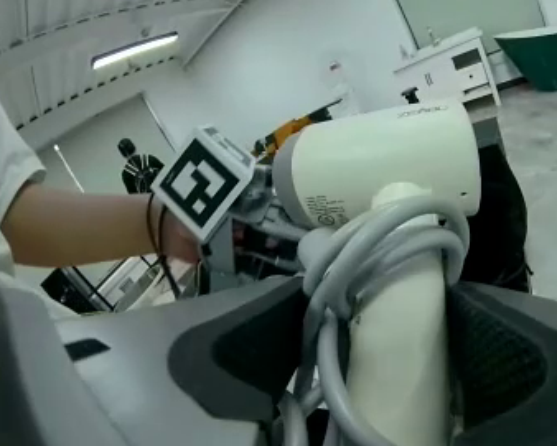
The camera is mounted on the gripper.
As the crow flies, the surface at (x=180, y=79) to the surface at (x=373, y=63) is 392 centimeters.
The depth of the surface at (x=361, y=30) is 238 centimeters.
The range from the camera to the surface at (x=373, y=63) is 257 centimeters.
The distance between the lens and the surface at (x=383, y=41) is 231 centimeters.
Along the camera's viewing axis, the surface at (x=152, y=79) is 440 centimeters out.
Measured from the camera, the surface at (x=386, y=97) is 276 centimeters away.
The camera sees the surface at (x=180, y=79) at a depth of 470 centimeters.
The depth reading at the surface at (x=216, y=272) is 24 centimeters.
